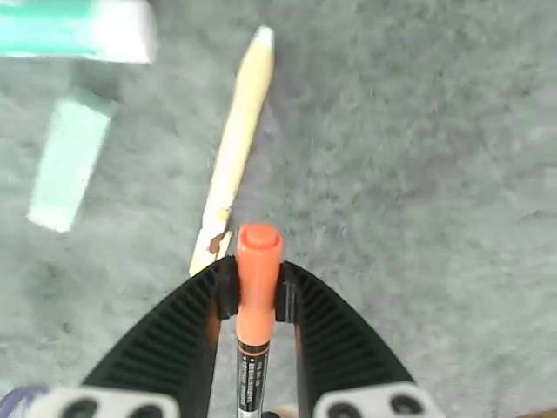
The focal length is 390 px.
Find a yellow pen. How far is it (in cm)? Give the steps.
Pixel: (238, 148)
Edges: (218, 148), (248, 155)
Span in the image = sqrt((248 - 218)^2 + (155 - 148)^2) = 31 px
True span ≈ 1.3 cm
Distance = focal length * true span / span in the image = 390 * 1.3 / 31 = 16.4 cm
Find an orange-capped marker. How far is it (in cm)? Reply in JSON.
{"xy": [258, 261], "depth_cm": 11.8}
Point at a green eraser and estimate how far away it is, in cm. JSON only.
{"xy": [70, 162], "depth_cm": 16.2}
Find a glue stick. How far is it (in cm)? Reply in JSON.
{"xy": [78, 31], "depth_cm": 13.3}
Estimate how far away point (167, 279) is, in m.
0.21
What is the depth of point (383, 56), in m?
0.15
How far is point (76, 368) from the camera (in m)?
0.24
